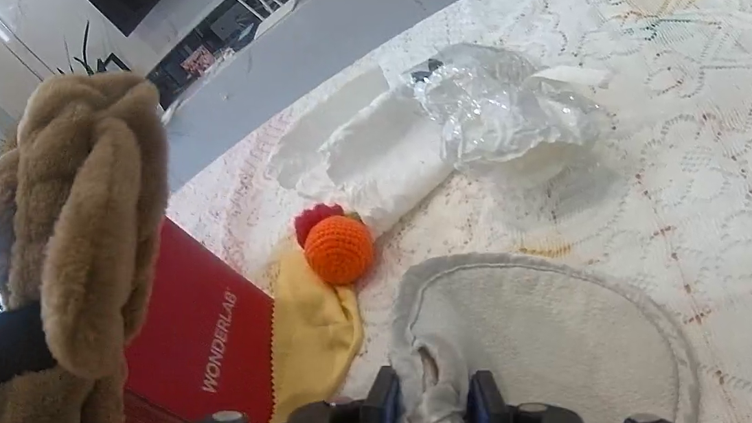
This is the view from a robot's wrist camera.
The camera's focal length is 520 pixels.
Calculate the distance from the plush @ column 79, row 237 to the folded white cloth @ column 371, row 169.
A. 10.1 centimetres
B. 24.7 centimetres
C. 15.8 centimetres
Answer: B.
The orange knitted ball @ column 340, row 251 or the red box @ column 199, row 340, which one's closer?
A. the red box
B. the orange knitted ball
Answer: A.
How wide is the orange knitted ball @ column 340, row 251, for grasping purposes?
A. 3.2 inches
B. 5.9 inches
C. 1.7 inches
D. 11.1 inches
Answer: C.
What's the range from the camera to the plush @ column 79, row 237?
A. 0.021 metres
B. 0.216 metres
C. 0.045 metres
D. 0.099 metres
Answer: D.
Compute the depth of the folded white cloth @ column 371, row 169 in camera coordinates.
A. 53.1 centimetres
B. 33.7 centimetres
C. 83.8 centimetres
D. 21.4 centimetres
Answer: B.
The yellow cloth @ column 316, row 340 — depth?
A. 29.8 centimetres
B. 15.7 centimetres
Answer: A.
